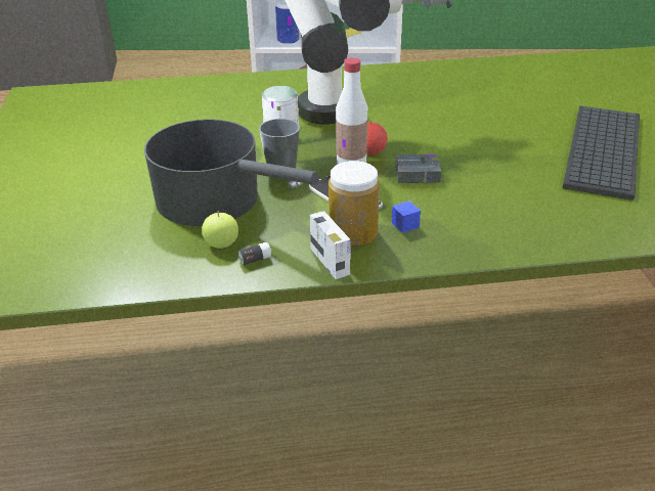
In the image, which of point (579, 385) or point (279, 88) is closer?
point (279, 88)

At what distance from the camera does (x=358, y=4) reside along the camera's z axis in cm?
142.4

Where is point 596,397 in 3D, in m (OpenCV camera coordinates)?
(0.694, 0.393, 1.884)

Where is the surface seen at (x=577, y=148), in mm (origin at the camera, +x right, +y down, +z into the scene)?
(514, -199, 1498)

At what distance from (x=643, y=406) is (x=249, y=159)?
123.2 cm

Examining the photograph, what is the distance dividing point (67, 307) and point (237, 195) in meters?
0.353

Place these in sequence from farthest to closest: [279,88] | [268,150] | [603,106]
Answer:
[603,106], [279,88], [268,150]

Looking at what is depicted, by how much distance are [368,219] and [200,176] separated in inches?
11.78

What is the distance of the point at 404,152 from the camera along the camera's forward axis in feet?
5.004

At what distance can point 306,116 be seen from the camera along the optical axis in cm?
163.6

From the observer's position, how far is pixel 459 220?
132.2 cm

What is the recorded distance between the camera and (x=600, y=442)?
1.769 m

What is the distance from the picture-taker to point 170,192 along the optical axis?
1286mm

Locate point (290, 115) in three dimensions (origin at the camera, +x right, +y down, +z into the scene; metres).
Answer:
(-0.077, -0.271, 1.512)

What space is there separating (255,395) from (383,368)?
35.2 centimetres

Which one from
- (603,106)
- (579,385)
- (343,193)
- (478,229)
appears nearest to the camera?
(343,193)

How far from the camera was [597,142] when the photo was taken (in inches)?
59.66

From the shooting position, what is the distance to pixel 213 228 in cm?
122.6

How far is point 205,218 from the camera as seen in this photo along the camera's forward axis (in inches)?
51.47

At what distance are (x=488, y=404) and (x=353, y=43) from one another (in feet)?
4.736

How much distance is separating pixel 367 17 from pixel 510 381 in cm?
103.1

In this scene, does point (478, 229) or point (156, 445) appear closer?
point (478, 229)
